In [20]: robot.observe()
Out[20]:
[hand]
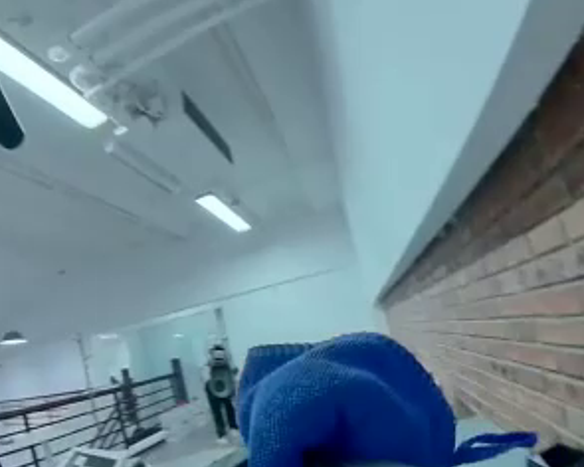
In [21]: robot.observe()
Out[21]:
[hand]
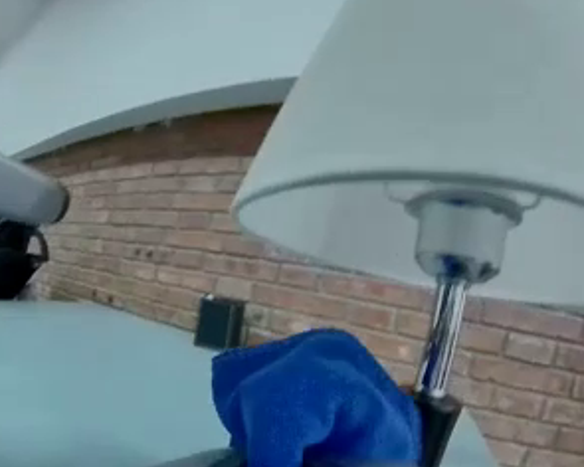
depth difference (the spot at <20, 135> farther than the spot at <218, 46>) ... 53 centimeters
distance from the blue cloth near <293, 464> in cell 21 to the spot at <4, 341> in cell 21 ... 62 centimeters
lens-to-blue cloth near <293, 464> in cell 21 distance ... 8 centimeters
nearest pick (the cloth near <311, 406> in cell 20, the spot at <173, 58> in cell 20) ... the cloth near <311, 406> in cell 20
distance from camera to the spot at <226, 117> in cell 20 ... 282 centimeters
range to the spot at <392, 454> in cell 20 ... 9 centimeters
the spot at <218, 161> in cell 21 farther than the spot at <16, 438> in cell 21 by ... 75 centimeters
